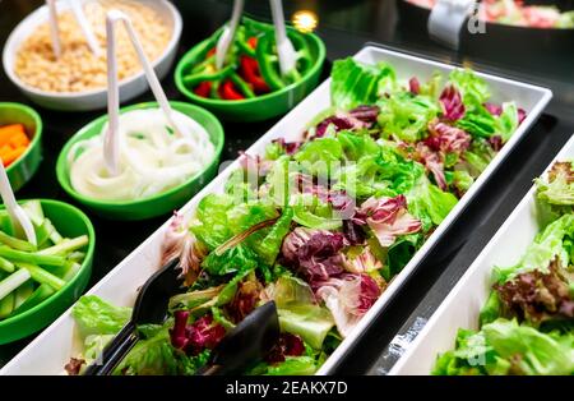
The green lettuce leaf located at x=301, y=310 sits 75.8 cm from the camera.
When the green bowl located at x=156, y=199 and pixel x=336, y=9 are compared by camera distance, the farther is pixel x=336, y=9.
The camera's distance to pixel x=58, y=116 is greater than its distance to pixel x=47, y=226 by 17.6 cm.
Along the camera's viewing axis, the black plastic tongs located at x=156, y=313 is 77.5 cm out.
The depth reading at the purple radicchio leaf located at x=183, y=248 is 80.8 cm.
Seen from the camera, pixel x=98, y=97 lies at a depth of 102.3 cm.
